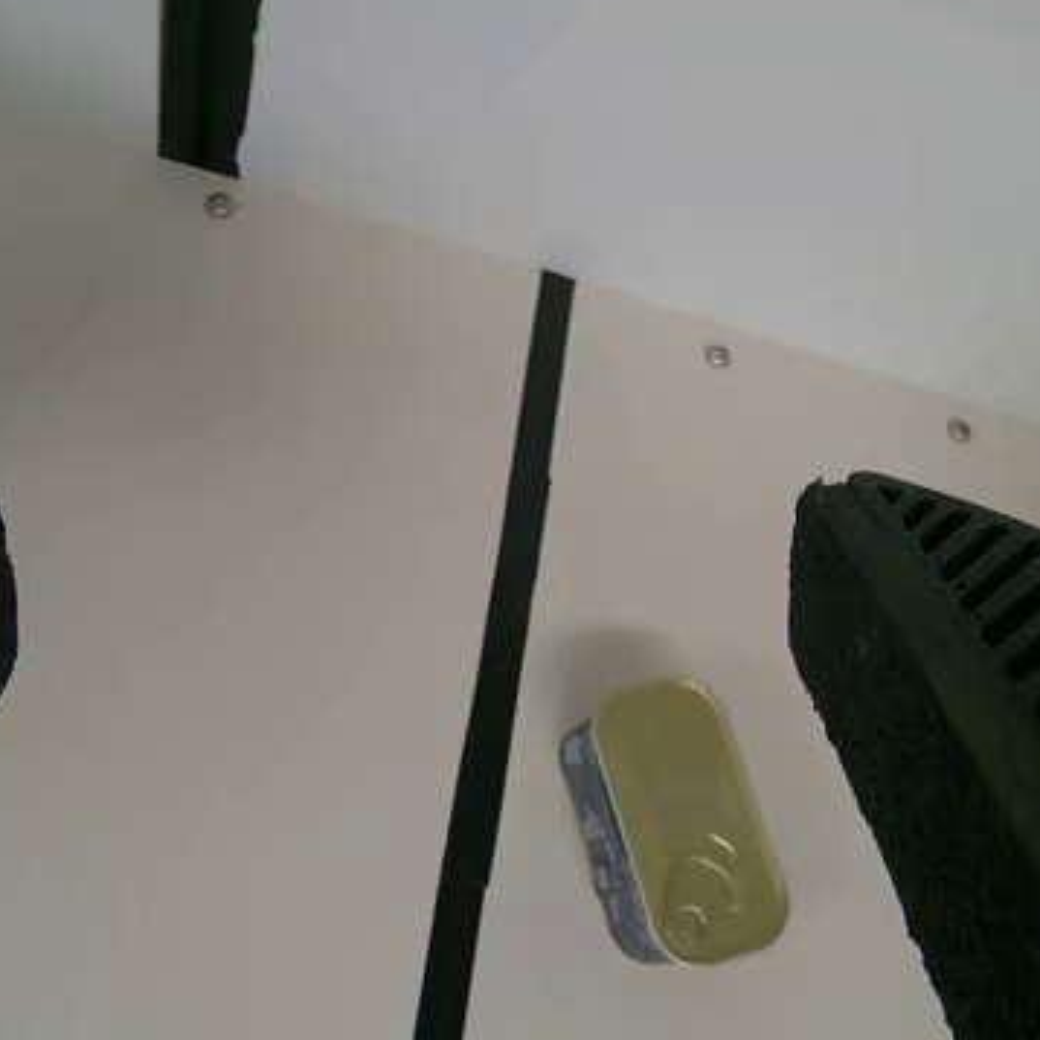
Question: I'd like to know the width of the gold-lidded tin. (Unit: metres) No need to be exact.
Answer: 0.07

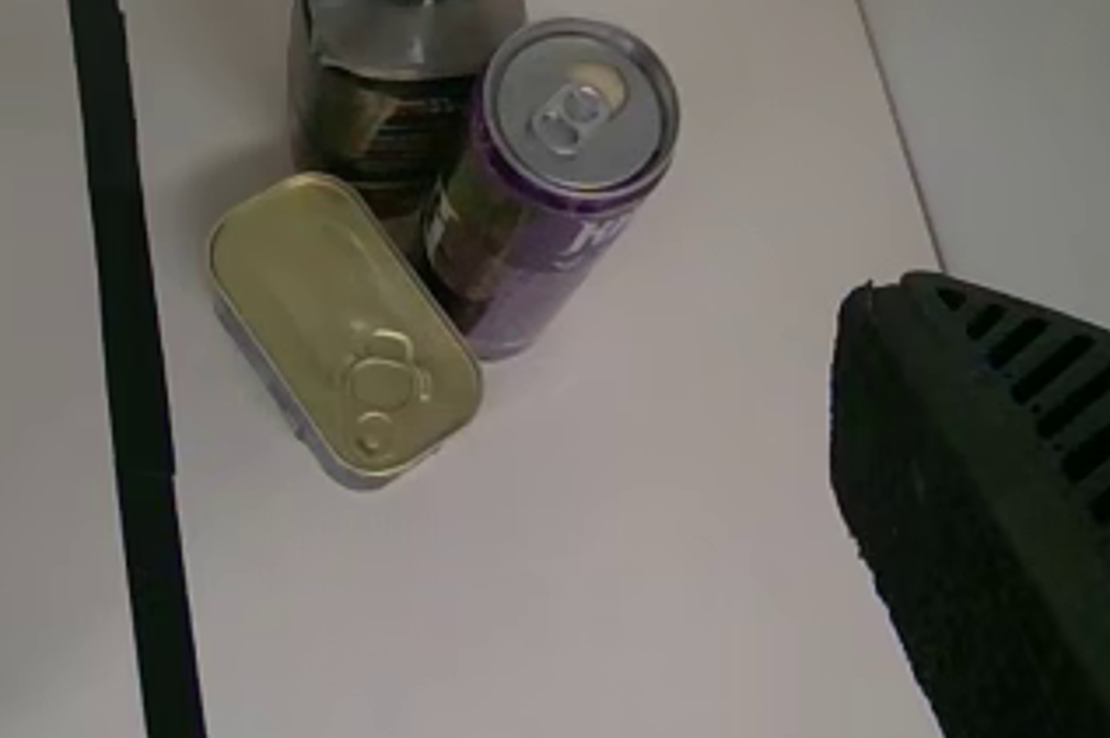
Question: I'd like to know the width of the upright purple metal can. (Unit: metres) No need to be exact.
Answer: 0.05

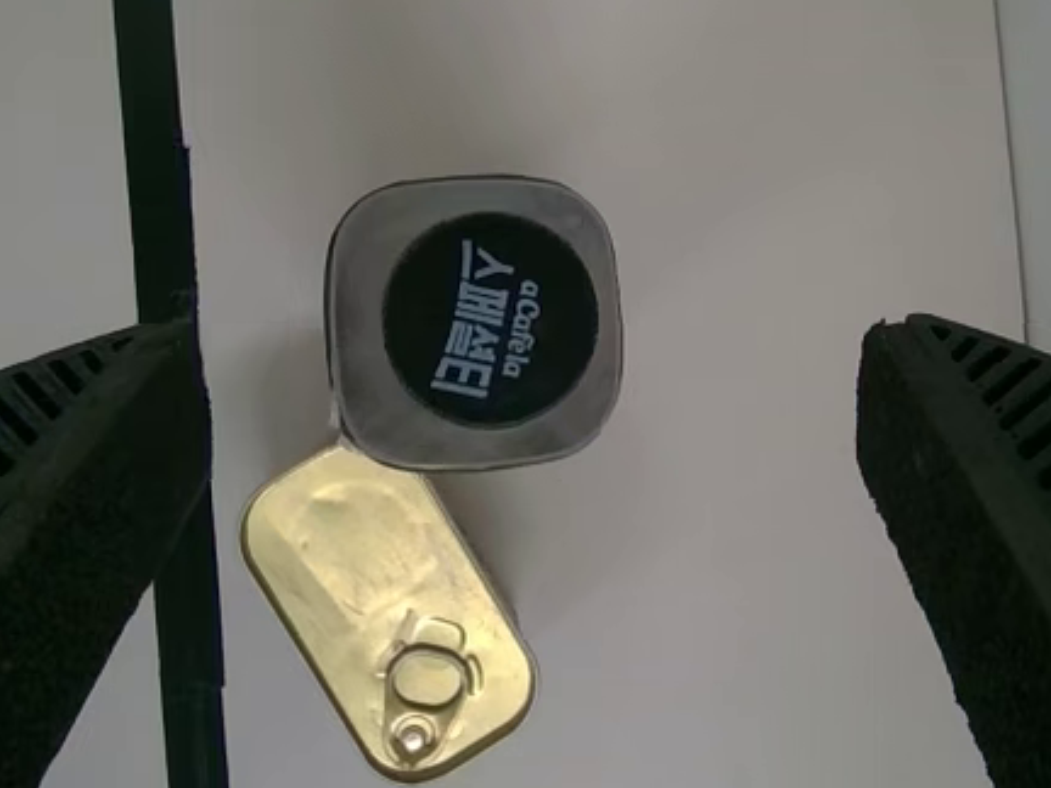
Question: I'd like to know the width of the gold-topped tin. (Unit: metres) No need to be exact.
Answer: 0.05

